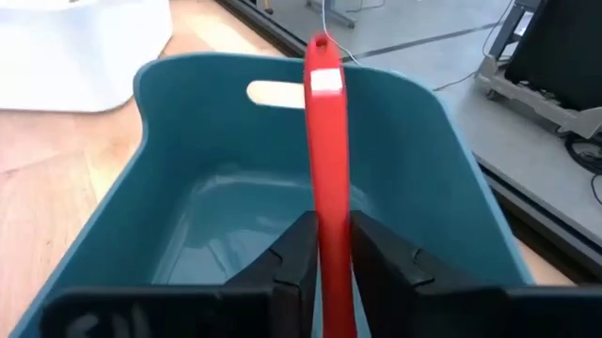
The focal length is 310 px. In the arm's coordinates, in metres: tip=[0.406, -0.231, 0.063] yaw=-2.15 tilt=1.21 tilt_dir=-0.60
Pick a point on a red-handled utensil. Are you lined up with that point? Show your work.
Red-handled utensil: pixel (324, 141)
Going straight down, the gripper lands at: (331, 222)
Gap right in the image ≈ -0.005 m
Gap up in the image ≈ 0.005 m
Image right, in the arm's axes = (cos(yaw), sin(yaw)) = (cos(-2.15), sin(-2.15)) = (-0.547, -0.837)
Image up, in the arm's axes = (-sin(yaw), cos(yaw)) = (0.837, -0.547)
Move = gap right × image right + gap up × image up = -0.005 × (-0.547, -0.837) + 0.005 × (0.837, -0.547) = (0.007, 0.001) m
New position = tip + move = (0.406, -0.231) + (0.007, 0.001) = (0.413, -0.230) m
Length of the move = √(0.007² + 0.001²) = 0.007 m
Lined up (within 0.02 m)? 0.007 < 0.02, so yes
